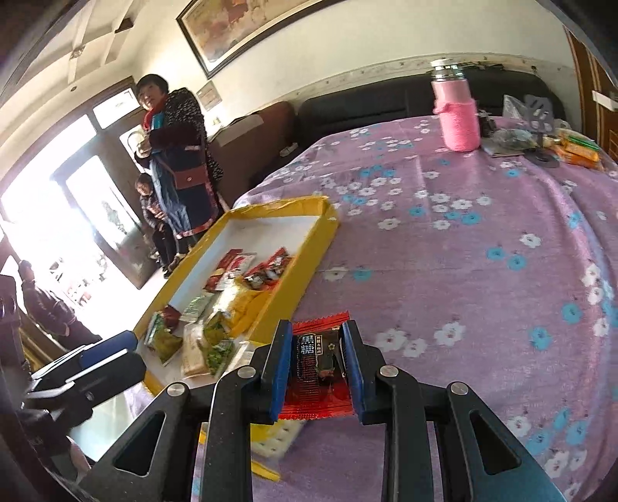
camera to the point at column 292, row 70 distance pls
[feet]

4.7 feet

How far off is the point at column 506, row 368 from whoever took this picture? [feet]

0.4 feet

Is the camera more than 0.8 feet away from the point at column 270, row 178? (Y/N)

Y

